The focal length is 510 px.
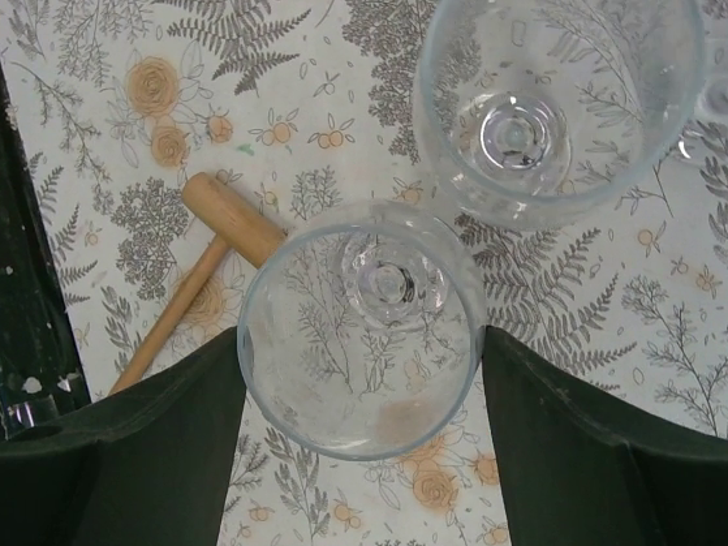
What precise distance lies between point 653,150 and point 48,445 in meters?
0.32

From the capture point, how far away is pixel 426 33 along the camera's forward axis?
31.0 centimetres

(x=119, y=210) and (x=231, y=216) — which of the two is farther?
(x=119, y=210)

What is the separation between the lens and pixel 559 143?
0.975ft

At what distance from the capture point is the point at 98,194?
14.43 inches

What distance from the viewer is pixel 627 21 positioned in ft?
0.94

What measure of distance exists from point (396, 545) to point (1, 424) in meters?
0.32

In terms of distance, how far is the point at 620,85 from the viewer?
0.948ft

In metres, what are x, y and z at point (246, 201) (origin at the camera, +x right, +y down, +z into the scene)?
(-0.078, -0.048, 0.344)

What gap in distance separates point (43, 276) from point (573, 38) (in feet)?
1.31

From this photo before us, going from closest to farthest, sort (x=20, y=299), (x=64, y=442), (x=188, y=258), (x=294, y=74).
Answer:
(x=64, y=442)
(x=294, y=74)
(x=188, y=258)
(x=20, y=299)

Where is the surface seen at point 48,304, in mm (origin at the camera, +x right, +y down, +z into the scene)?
(-239, 24, 389)

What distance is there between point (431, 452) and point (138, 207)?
0.26 meters

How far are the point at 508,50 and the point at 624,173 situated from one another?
0.10m

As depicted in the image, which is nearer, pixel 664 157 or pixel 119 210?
pixel 664 157

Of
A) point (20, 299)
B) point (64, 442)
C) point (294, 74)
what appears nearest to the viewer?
point (64, 442)

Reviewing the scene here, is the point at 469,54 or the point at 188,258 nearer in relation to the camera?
the point at 469,54

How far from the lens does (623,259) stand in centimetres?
29.9

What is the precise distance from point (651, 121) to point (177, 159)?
0.30 meters

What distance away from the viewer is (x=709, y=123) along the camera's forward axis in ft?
0.92

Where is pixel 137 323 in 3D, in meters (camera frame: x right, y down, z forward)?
(-0.164, 0.037, 0.372)

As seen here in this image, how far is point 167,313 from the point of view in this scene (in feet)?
1.15

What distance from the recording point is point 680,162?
0.29 metres
